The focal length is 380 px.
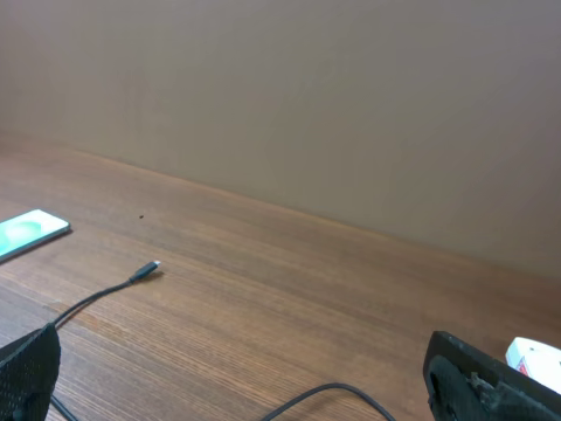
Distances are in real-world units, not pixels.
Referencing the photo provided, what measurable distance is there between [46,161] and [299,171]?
1.555 ft

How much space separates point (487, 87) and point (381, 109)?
13.3cm

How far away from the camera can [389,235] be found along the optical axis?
62.6cm

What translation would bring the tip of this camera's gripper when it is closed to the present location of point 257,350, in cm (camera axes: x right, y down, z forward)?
(-1.2, 9.4, 25.4)

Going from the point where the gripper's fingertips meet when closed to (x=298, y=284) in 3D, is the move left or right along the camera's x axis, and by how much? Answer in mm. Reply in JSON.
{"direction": "right", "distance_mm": 30}

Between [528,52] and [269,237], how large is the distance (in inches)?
15.77

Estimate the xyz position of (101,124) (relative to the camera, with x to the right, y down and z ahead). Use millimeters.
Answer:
(-355, -170, 715)

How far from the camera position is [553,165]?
52.9 cm

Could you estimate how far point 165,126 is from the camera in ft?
2.219

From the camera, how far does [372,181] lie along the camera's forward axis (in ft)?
1.981

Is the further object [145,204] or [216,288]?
[145,204]

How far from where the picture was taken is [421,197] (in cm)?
59.0

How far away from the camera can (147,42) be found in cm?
62.8

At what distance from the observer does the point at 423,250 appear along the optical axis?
59.7 centimetres

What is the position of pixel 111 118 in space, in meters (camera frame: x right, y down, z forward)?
(-0.327, -0.178, 0.703)

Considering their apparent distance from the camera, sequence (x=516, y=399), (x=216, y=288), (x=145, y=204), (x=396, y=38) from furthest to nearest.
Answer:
(x=145, y=204), (x=396, y=38), (x=216, y=288), (x=516, y=399)

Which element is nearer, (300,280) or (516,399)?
(516,399)

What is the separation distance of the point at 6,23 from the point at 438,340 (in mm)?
932

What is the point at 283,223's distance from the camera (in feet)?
1.969

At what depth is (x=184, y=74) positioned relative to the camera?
0.630 meters

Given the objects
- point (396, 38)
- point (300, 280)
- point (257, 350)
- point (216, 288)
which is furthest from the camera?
point (396, 38)

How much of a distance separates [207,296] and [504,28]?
1.584ft

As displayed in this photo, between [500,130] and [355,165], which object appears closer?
[500,130]

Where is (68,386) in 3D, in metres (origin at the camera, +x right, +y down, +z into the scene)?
(-0.163, 0.136, 0.275)

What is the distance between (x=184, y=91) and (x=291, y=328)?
0.449 meters

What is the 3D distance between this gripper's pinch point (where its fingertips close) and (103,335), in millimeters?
287

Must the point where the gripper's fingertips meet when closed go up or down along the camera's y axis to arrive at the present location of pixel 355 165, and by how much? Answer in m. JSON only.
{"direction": "up", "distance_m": 0.104}
